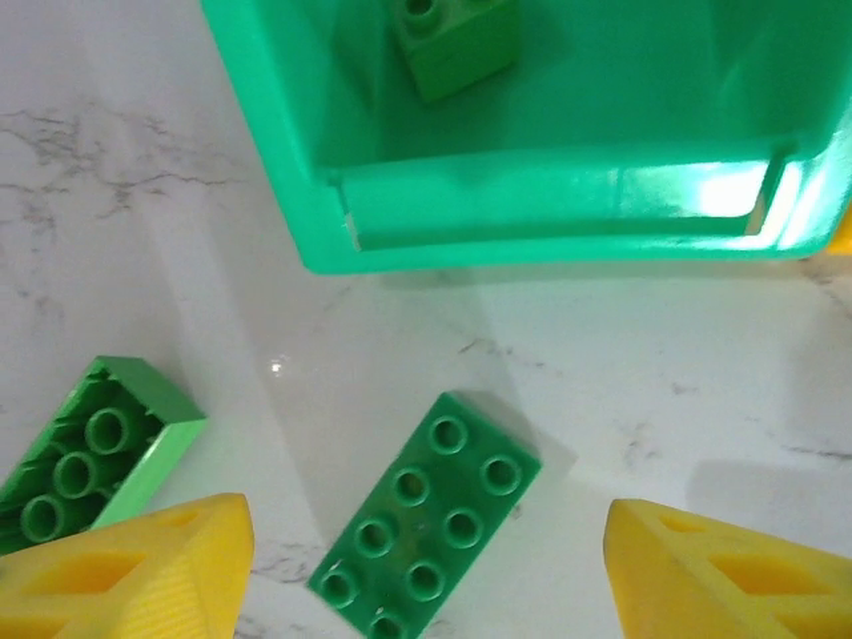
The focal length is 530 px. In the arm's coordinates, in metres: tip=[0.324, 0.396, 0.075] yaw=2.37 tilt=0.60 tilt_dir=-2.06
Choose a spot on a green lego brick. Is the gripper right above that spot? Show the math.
Green lego brick: at (459, 475)
Where the gripper would land: (458, 490)
Offset right in the picture ≈ 0.001 m
Offset up in the picture ≈ 0.004 m
Picture right, in the arm's axes = (cos(yaw), sin(yaw)) = (cos(2.37), sin(2.37)) = (-0.717, 0.697)
Picture up, in the arm's axes = (-sin(yaw), cos(yaw)) = (-0.697, -0.717)
Move = offset right * picture right + offset up * picture up = 0.001 * (-0.717, 0.697) + 0.004 * (-0.697, -0.717) = (-0.004, -0.002) m
New position = tip + move = (0.324, 0.396) + (-0.004, -0.002) = (0.320, 0.394) m
Distance to move = sqrt((-0.004)^2 + (-0.002)^2) = 0.004 m
Lined up (within 0.02 m)? 0.004 < 0.02, so yes
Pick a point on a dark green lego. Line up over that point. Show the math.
Dark green lego: at (457, 43)
Where the gripper would land: (458, 490)
Offset right in the picture ≈ 0.002 m
Offset up in the picture ≈ 0.120 m
Picture right, in the arm's axes = (cos(yaw), sin(yaw)) = (cos(2.37), sin(2.37)) = (-0.717, 0.697)
Picture up, in the arm's axes = (-sin(yaw), cos(yaw)) = (-0.697, -0.717)
Move = offset right * picture right + offset up * picture up = 0.002 * (-0.717, 0.697) + 0.120 * (-0.697, -0.717) = (-0.085, -0.085) m
New position = tip + move = (0.324, 0.396) + (-0.085, -0.085) = (0.239, 0.311) m
Distance to move = sqrt((-0.085)^2 + (-0.085)^2) = 0.120 m
Lined up to begin with (within 0.02 m)? 0.120 >= 0.02, so no
